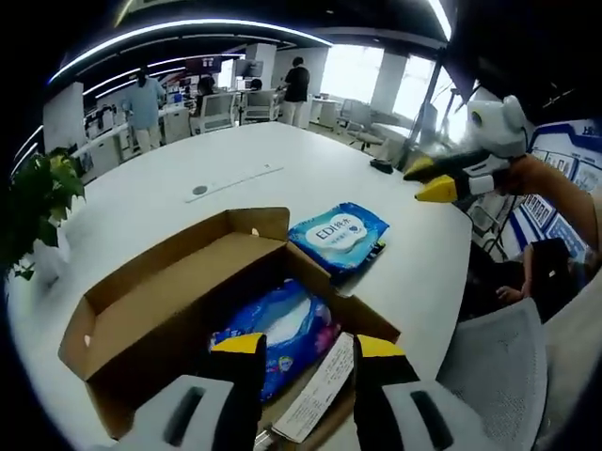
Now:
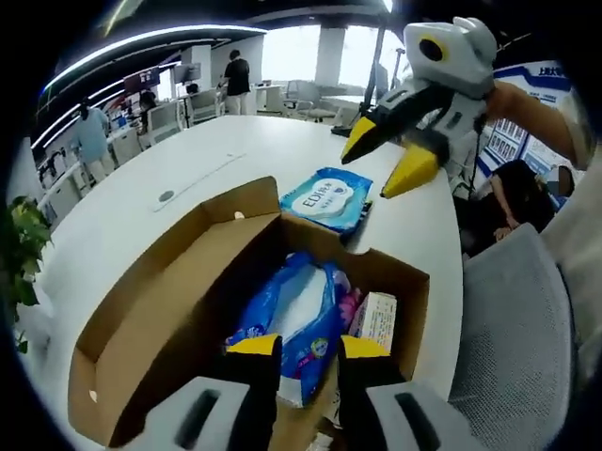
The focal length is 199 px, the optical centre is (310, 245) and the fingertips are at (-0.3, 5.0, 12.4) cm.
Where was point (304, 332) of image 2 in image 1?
[276, 347]
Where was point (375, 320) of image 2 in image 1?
[338, 357]
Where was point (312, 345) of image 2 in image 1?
[280, 359]
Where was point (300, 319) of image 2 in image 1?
[277, 336]
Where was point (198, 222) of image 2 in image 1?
[220, 226]
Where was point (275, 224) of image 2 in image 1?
[280, 251]
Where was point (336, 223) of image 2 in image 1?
[340, 260]
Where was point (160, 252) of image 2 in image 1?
[180, 243]
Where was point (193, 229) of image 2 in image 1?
[213, 232]
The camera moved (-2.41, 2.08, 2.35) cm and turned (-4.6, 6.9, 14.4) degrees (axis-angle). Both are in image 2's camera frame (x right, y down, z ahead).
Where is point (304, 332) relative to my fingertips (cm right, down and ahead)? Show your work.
Match in image 1: (276, 347)
Lens distortion: small
With the camera's turn undone = (276, 347) rotated by (4.6, -6.9, -14.4) degrees = (277, 338)
Parallax in x = 277 − 304 = -27 px
Pixels from centre = 277 − 310 = -33 px
Depth = (focal length × move right − pixels from centre × move ahead) ÷ parallax = (199 × (-2.41) − (-33) × 2.35) ÷ (-27) = (-479.59 − (-77.55)) ÷ (-27) = -402.04 ÷ (-27) = 14.9 cm
Right of the camera ≈ -0.5 cm
Down from the camera ≈ 7.0 cm
Offset = (right, down, depth) − fingertips = (-0.5, 7.0, 14.9) − (-0.3, 5.0, 12.4) = (-0.2, 2.0, 2.5) cm
Between the fingers? no
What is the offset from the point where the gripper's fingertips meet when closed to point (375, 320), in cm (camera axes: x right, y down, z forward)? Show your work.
Match in image 1: (338, 357)
Lens distortion: significant, but it mostly cancels in the depth
With the camera's turn undone = (338, 357) rotated by (4.6, -6.9, -14.4) degrees = (337, 328)
Parallax in x = 337 − 375 = -38 px
Pixels from centre = 337 − 310 = 27 px
Depth = (focal length × move right − pixels from centre × move ahead) ÷ parallax = (199 × (-2.41) − 27 × 2.35) ÷ (-38) = (-479.59 − 63.45) ÷ (-38) = -543.04 ÷ (-38) = 14.3 cm
Right of the camera ≈ 5.2 cm
Down from the camera ≈ 6.0 cm
Offset = (right, down, depth) − fingertips = (5.2, 6.0, 14.3) − (-0.3, 5.0, 12.4) = (5.5, 1.0, 1.9) cm
Between the fingers? no
